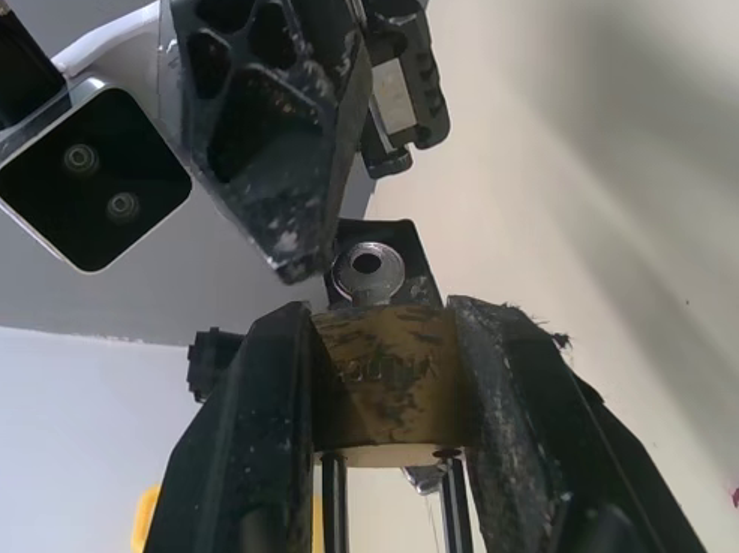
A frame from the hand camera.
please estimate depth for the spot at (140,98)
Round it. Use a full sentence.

In this image, the depth of the spot at (140,98) is roughly 15cm.

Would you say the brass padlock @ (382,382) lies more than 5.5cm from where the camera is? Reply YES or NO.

YES

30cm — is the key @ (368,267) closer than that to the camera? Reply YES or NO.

YES

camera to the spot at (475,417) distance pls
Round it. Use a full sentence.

Relative to the camera, the spot at (475,417) sits at a depth of 9cm.

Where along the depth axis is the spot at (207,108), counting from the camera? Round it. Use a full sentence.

The estimated depth of the spot at (207,108) from the camera is 8cm.

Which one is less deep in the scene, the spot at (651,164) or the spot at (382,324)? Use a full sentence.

In this photo, of the spot at (651,164) and the spot at (382,324), the one closer to the camera is the spot at (382,324).

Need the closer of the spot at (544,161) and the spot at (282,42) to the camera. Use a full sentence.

Comparing how far the spot at (544,161) and the spot at (282,42) are from the camera, the nearer is the spot at (282,42).

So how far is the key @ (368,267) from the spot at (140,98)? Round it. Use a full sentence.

Taking depth into account, the key @ (368,267) and the spot at (140,98) are 8cm apart.

